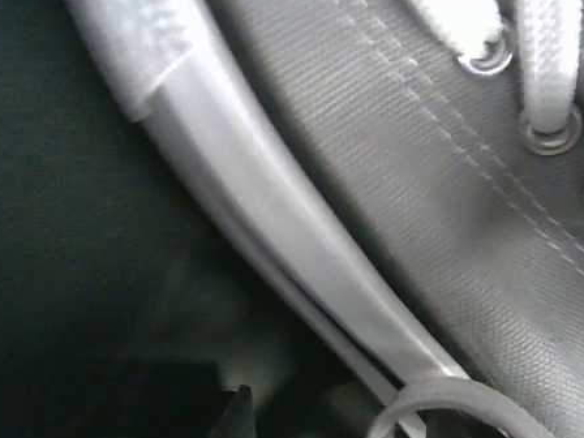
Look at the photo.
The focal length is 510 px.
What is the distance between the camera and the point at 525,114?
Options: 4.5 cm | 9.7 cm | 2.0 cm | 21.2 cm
9.7 cm
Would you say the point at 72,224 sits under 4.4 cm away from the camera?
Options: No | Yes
No
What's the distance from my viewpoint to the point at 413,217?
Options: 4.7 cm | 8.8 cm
8.8 cm
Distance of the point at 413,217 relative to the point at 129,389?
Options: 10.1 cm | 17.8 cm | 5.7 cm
5.7 cm
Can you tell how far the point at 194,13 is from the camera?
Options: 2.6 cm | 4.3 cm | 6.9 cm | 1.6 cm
6.9 cm
